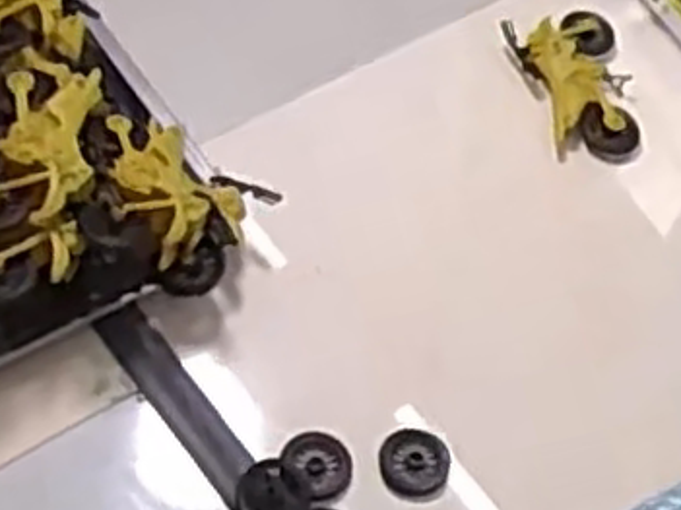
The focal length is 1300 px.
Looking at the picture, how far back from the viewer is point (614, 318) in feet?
2.605

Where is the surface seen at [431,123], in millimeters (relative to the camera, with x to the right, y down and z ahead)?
(57, -83, 826)

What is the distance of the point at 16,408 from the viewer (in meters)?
0.682

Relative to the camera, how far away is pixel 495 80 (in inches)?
33.11

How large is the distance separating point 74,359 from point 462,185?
0.267 m

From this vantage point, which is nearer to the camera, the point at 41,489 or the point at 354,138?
the point at 41,489

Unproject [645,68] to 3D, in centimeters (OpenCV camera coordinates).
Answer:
(20.0, -12.2, 86.2)

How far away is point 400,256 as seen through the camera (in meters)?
0.798

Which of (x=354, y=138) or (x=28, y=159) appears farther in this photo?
(x=354, y=138)

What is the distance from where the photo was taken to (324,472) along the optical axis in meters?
0.677

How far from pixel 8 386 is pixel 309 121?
0.250m

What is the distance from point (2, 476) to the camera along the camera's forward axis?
65.7 cm

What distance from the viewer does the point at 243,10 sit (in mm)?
925

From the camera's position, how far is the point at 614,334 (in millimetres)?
790

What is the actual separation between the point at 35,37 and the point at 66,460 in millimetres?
241

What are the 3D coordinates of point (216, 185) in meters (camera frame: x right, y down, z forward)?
(-0.070, -0.039, 0.736)

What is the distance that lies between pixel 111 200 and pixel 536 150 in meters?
0.292

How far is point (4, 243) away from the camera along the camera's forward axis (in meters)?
0.648

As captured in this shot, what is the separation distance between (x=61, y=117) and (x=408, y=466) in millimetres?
258
